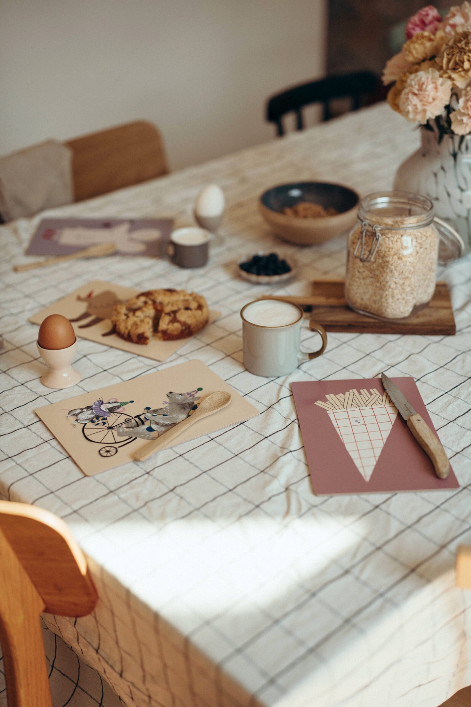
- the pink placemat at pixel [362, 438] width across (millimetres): 149
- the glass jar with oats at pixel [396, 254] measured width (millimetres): 119
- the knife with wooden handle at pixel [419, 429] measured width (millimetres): 19
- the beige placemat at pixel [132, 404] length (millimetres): 216
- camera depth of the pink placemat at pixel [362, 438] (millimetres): 972
